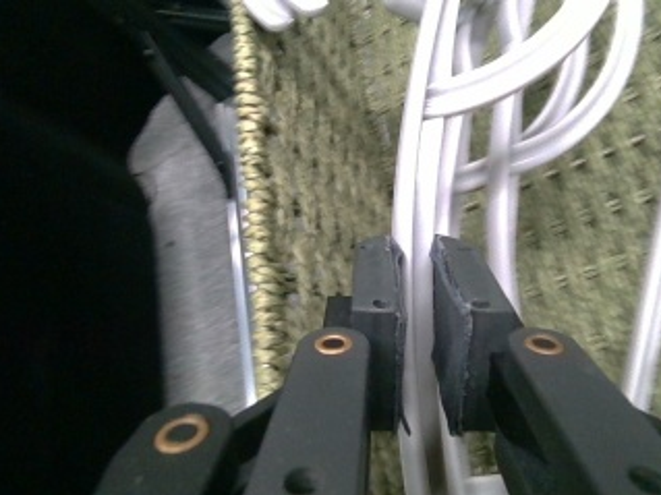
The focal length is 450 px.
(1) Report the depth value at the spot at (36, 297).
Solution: 94.2 centimeters
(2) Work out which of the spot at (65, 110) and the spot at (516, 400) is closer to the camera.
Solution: The spot at (516, 400)
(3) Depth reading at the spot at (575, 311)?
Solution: 17.5 centimeters
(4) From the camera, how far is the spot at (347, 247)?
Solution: 16.6 centimeters
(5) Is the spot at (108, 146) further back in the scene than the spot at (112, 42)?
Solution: Yes
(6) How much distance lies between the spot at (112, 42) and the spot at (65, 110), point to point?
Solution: 20.0 centimeters
